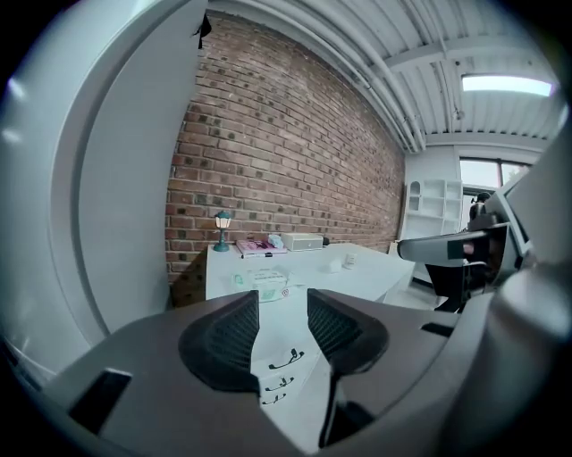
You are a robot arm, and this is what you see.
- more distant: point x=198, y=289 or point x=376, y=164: point x=376, y=164
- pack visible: true
